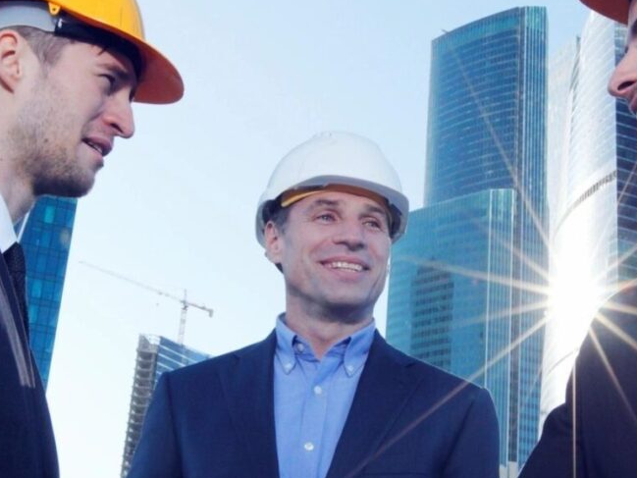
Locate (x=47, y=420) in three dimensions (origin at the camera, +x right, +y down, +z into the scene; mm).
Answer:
(-667, 449, 2806)

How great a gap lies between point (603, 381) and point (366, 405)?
60.4 inches

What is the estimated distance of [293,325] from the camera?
15.6ft

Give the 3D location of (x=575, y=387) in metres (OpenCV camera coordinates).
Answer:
(0.69, 0.40, 3.02)

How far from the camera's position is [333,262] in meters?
4.69

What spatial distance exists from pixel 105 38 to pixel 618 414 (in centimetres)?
187

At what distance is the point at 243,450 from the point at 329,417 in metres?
0.38

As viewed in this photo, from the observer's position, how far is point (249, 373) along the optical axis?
14.9ft

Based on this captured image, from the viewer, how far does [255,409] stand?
4.34 m

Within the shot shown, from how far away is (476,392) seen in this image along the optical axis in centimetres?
438

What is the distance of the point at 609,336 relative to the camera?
298cm

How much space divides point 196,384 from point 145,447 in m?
0.32

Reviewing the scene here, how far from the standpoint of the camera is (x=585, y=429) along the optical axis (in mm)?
2900

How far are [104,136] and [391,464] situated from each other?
1563 millimetres

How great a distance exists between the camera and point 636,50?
3214 millimetres

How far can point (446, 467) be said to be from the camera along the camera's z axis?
4.16 meters

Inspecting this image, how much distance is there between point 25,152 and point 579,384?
164 centimetres

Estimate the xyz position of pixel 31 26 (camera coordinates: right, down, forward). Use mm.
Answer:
(-826, -613, 3324)

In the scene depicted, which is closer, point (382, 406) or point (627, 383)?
point (627, 383)
